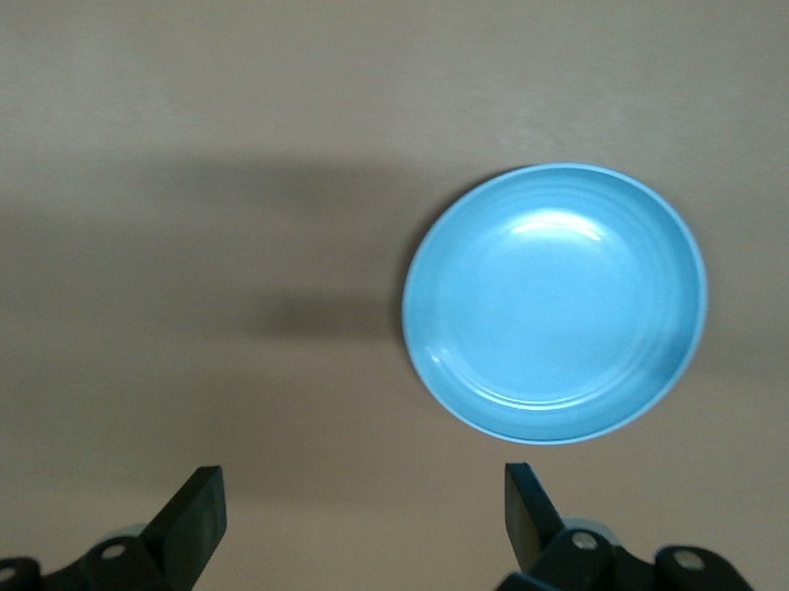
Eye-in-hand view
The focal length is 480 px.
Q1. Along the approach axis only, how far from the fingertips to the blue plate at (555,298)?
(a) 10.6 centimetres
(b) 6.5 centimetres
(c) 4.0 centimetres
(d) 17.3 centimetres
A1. (d) 17.3 centimetres

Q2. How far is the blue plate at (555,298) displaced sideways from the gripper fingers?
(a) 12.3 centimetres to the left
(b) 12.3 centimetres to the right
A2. (b) 12.3 centimetres to the right

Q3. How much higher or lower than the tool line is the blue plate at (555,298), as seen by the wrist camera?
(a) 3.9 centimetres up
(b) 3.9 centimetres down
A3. (a) 3.9 centimetres up

